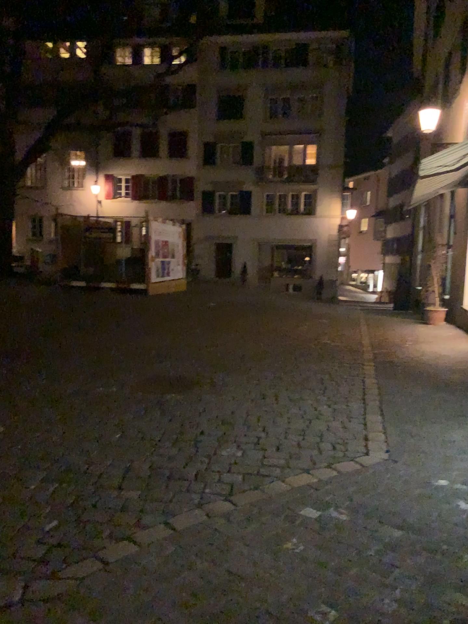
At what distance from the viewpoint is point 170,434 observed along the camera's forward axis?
158 inches

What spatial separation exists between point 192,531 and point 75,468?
110cm

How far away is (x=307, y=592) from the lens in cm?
220

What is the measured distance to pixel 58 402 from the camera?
4656 mm

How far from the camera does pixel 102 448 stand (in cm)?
371

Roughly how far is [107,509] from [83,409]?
174 centimetres

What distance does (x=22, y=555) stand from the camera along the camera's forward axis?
244 cm

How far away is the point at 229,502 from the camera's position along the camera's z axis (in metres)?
2.96

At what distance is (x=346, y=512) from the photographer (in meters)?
2.85

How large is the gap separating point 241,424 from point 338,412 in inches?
35.9

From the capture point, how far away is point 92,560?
2416mm

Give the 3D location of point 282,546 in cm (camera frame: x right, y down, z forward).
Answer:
(24, 118, 253)

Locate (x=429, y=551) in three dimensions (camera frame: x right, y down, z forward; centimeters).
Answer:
(94, 118, 248)

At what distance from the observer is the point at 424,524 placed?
272 cm

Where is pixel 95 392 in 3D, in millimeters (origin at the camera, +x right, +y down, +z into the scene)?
(-1329, 841, 4984)

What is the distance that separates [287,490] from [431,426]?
5.40ft
